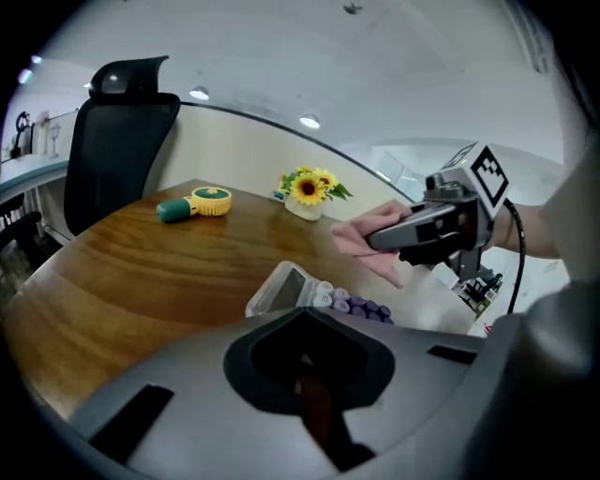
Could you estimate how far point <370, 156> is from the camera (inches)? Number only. 114.8
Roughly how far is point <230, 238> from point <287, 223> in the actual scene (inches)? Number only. 6.9
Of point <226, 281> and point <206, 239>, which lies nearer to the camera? point <226, 281>
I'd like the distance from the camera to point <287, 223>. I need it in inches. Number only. 14.6
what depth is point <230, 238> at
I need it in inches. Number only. 8.6
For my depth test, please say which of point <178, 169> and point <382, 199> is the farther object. point <382, 199>
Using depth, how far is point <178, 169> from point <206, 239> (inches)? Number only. 18.3
